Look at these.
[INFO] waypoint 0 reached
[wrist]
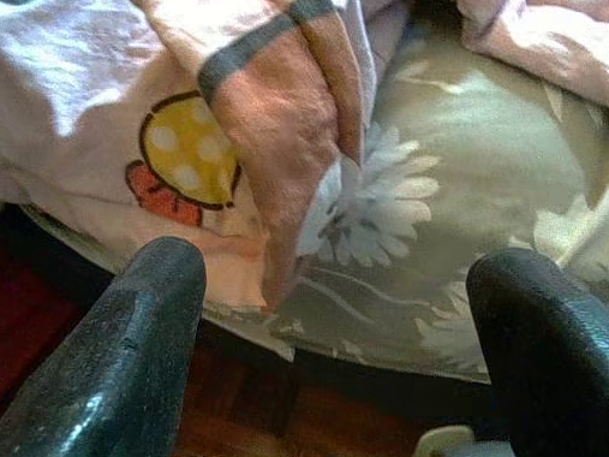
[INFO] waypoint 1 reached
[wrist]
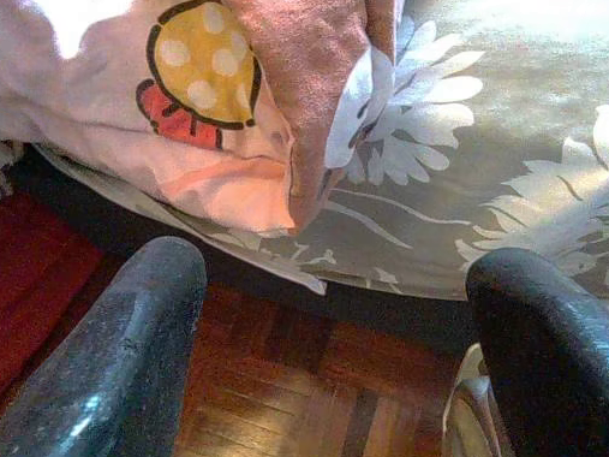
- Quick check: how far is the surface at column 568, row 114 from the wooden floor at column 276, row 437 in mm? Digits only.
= 478
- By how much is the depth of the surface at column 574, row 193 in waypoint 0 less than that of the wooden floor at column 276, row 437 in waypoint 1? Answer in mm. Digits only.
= 324
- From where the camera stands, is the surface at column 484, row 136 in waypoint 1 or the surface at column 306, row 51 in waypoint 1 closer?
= surface at column 306, row 51 in waypoint 1
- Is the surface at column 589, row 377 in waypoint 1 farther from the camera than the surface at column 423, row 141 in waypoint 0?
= no
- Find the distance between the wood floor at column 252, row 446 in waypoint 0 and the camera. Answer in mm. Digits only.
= 588
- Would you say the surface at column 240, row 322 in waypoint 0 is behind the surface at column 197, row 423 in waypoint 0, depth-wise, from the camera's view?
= no
